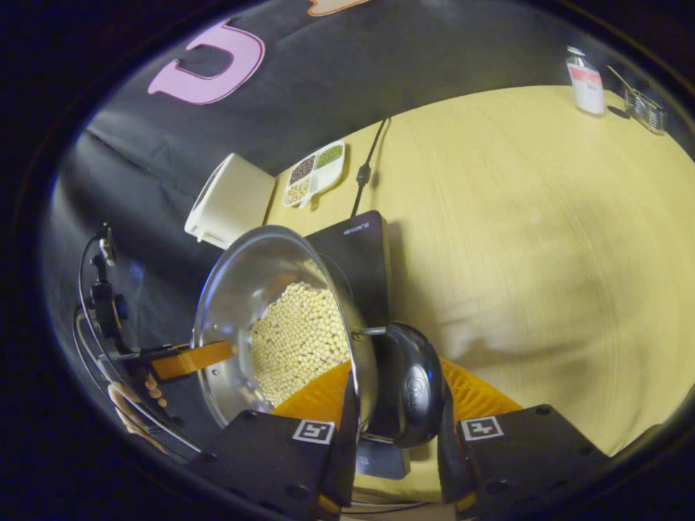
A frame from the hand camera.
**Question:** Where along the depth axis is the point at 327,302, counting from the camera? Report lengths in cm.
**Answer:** 22.2 centimetres

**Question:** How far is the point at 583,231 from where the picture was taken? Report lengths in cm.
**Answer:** 14.4 centimetres

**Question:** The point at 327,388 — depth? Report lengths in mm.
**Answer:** 103 millimetres

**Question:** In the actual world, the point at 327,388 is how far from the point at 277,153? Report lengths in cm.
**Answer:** 56.7 centimetres

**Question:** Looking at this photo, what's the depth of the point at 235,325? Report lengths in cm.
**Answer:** 28.7 centimetres

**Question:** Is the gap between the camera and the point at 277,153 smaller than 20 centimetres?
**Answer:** Nope

